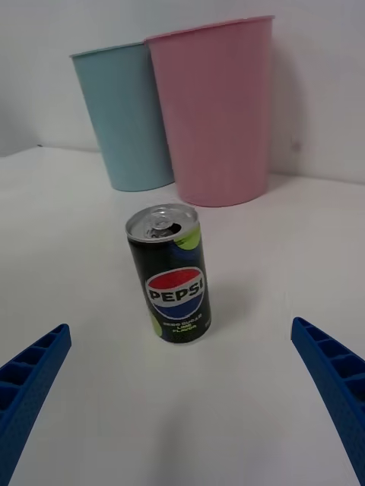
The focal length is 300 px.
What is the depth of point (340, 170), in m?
0.46
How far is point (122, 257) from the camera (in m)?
0.37
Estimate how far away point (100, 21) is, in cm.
59.5
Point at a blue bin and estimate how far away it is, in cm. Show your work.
Location: (125, 114)
Endpoints: (109, 48), (137, 191)
Size in the image = √((137 - 109)² + (191 - 48)²) = 146 px
Real size ≈ 21.9 cm
Distance = focal length · real size / size in the image = 300 · 21.9 / 146 = 45.0 cm
